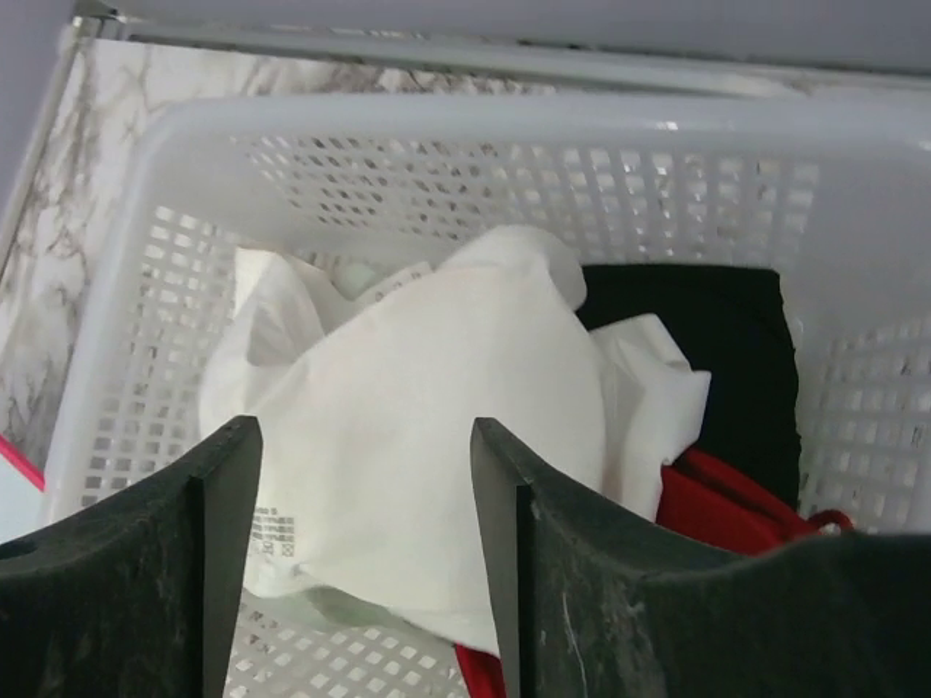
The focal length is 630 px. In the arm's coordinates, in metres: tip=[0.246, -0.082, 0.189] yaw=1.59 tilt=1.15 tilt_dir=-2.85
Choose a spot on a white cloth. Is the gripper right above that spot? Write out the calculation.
White cloth: at (367, 384)
Going straight down, the gripper lands at: (483, 445)
Error right in the picture ≈ -0.045 m
Error up in the picture ≈ 0.024 m
Picture right, in the arm's axes = (cos(yaw), sin(yaw)) = (cos(1.59), sin(1.59)) = (-0.019, 1.000)
Picture up, in the arm's axes = (-sin(yaw), cos(yaw)) = (-1.000, -0.019)
Move = error right * picture right + error up * picture up = -0.045 * (-0.019, 1.000) + 0.024 * (-1.000, -0.019) = (-0.023, -0.045) m
Goal = tip + move = (0.246, -0.082) + (-0.023, -0.045) = (0.223, -0.127) m
Length of the move = sqrt((-0.023)^2 + (-0.045)^2) = 0.051 m
Lined up (within 0.02 m)? 0.051 >= 0.02, so no
